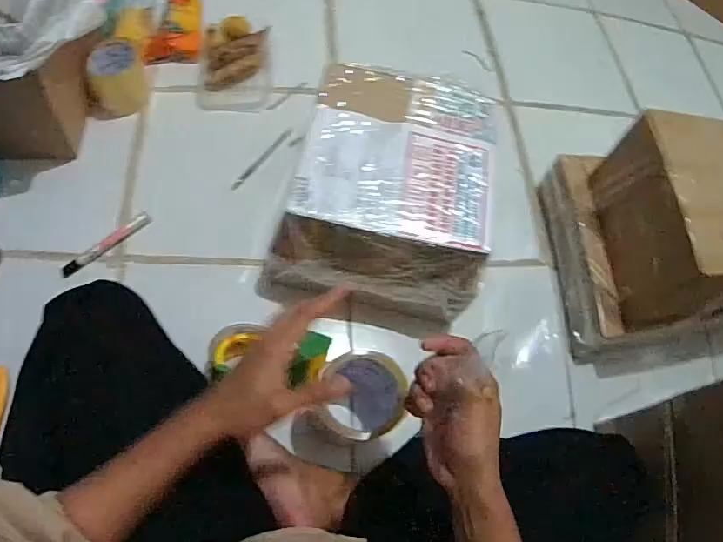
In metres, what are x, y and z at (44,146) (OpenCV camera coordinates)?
(-0.457, -0.171, 0.663)

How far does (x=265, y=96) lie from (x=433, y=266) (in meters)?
0.417

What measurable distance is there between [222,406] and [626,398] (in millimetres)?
596

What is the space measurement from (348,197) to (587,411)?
1.519 ft

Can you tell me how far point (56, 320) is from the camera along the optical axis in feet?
1.676

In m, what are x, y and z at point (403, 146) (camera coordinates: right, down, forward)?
(0.048, -0.138, 0.593)

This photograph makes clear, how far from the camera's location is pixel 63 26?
55.5 cm

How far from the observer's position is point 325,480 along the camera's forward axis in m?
0.572

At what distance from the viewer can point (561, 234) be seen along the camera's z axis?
2.485 ft

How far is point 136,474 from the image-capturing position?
372 millimetres

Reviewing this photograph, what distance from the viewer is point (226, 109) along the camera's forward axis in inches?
31.45

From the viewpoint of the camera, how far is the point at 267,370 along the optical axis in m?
0.395

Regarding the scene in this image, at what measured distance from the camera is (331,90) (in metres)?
0.626

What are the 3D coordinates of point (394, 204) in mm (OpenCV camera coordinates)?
(35, -70, 565)

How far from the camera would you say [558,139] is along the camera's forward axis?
88.2 cm
